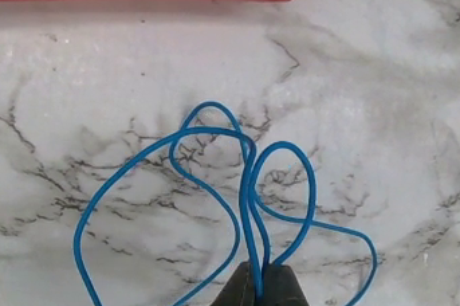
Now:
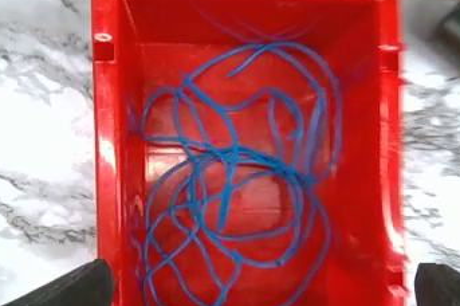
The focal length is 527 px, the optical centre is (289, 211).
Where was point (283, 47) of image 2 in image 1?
out of view
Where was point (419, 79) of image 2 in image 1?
out of view
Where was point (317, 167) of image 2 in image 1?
out of view
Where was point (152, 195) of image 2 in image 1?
out of view
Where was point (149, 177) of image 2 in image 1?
out of view
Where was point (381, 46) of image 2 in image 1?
out of view
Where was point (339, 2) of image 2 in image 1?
out of view
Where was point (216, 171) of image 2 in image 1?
out of view
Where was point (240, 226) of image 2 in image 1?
out of view
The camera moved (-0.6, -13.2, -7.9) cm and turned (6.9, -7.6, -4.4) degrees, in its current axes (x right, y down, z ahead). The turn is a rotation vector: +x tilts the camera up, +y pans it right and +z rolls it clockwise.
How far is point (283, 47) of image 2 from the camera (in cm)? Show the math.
In image 1: out of view, so can't triangulate
Depth ≈ 27.1 cm
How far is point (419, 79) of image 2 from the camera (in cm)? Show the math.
In image 1: out of view, so can't triangulate
Depth ≈ 29.6 cm
